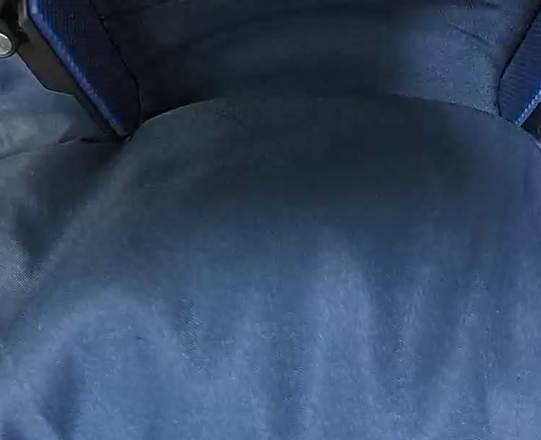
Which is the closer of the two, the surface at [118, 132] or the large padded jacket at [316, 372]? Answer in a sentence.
From the camera's viewpoint, the closer of the surface at [118, 132] and the large padded jacket at [316, 372] is the large padded jacket at [316, 372].

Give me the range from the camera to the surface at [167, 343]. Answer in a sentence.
The image puts the surface at [167, 343] at a depth of 7.4 cm.

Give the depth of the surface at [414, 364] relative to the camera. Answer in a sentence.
Seen from the camera, the surface at [414, 364] lies at a depth of 7.3 cm.

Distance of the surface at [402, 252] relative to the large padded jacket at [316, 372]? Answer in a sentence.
The distance from the large padded jacket at [316, 372] to the surface at [402, 252] is 2.6 cm.

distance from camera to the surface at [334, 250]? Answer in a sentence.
Relative to the camera, the surface at [334, 250] sits at a depth of 7.5 cm.

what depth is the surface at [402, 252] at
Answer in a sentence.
Measured from the camera, the surface at [402, 252] is 7.6 cm away.

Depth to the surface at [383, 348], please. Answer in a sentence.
From the viewpoint of this photo, the surface at [383, 348] is 7.3 cm away.

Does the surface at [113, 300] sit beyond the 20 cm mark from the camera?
no

